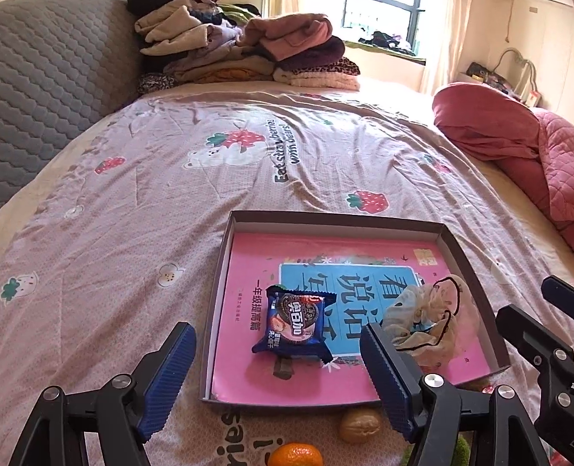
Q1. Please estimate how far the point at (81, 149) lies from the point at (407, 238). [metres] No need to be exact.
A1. 0.72 metres

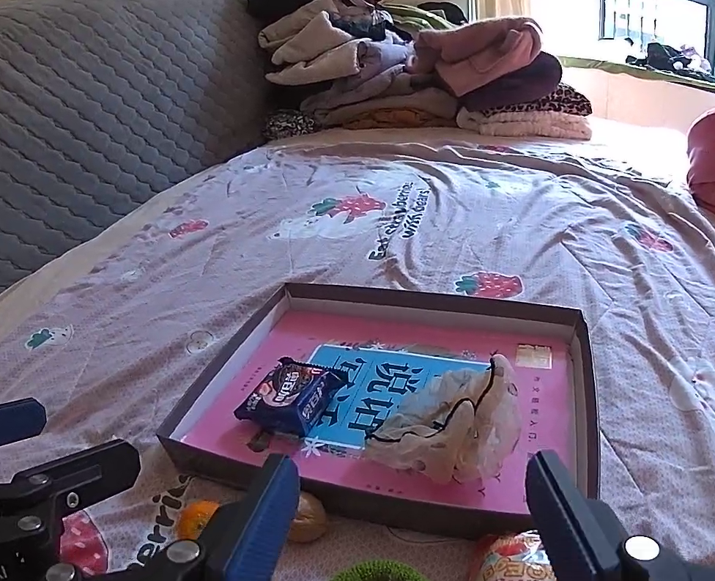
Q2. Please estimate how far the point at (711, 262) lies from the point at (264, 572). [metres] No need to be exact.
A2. 0.62 metres

